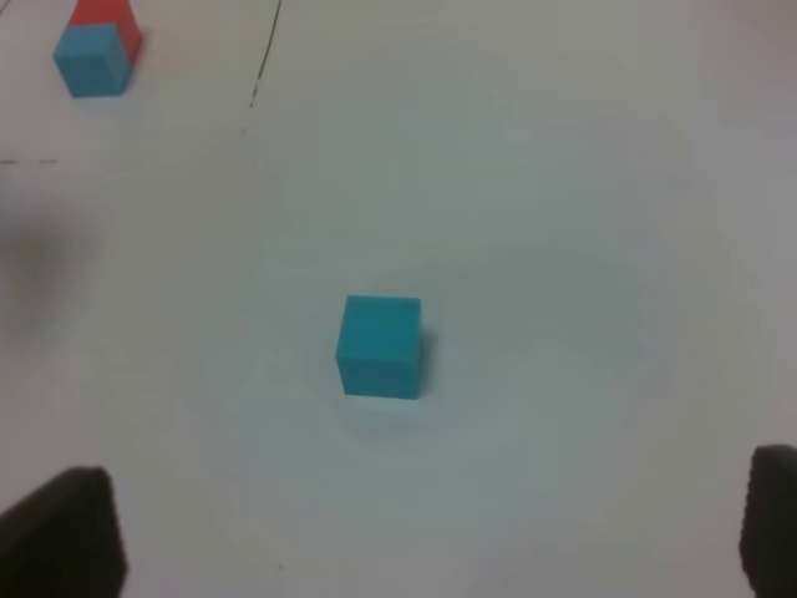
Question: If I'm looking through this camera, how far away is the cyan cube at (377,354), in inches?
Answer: roughly 15 inches

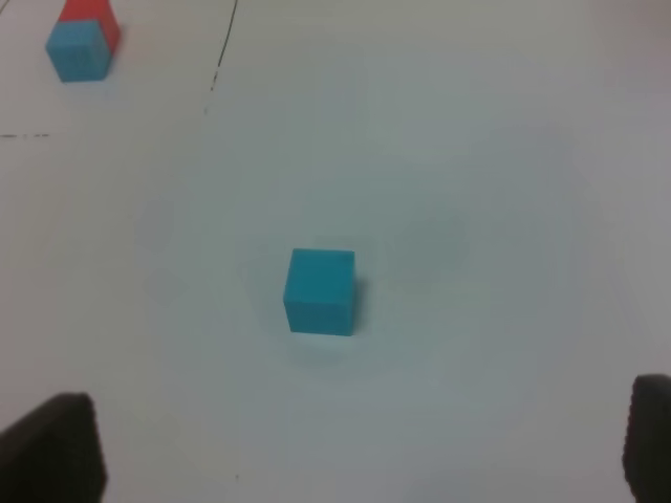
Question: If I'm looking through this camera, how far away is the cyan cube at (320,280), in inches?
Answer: roughly 15 inches

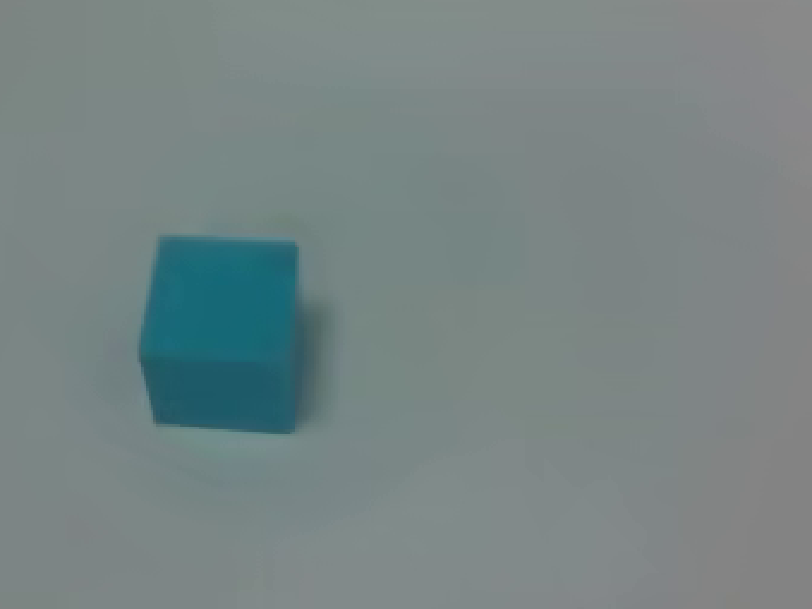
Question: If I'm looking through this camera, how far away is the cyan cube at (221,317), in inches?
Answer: roughly 15 inches

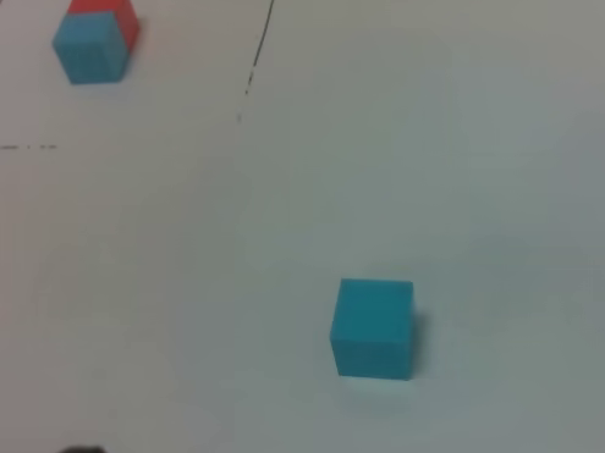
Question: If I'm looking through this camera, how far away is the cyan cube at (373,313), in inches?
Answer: roughly 15 inches

